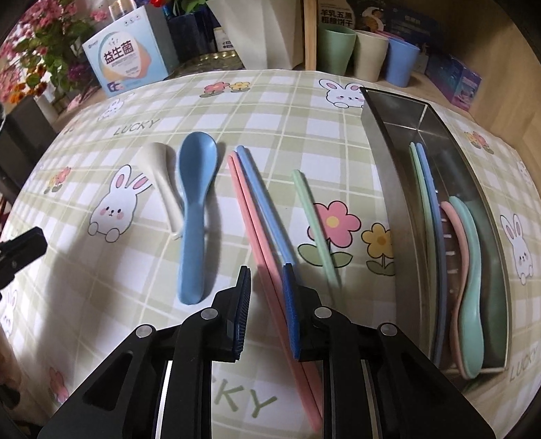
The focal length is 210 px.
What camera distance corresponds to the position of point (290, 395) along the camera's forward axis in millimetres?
96

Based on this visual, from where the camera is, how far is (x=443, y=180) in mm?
166

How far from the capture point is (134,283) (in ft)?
0.447

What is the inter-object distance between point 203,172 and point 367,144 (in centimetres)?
16.4

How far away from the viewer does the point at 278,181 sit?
0.176 metres

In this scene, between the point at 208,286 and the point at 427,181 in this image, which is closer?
the point at 208,286

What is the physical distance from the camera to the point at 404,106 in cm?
19.0

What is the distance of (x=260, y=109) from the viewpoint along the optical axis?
0.237 meters

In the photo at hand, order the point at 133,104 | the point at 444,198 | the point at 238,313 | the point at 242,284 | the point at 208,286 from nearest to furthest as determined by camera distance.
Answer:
1. the point at 238,313
2. the point at 242,284
3. the point at 208,286
4. the point at 444,198
5. the point at 133,104

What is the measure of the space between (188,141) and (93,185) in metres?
0.154

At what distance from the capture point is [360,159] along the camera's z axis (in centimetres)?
18.5

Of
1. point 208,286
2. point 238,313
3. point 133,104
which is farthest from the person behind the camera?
point 133,104

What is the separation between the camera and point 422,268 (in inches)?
3.55

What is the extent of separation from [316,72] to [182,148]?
0.275 metres

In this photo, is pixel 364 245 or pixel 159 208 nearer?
pixel 364 245

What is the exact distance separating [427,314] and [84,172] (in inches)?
15.60

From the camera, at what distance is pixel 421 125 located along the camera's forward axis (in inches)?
7.83

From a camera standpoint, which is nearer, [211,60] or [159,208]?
[159,208]

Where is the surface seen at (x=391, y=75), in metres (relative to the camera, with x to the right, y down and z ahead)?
(0.255, -0.301, 0.318)

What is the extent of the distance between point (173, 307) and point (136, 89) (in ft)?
1.645

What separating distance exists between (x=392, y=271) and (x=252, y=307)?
99mm

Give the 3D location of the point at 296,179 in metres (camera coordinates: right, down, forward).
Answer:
(0.021, -0.032, 0.170)

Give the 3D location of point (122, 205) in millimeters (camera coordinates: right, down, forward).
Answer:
(-148, -14, 177)
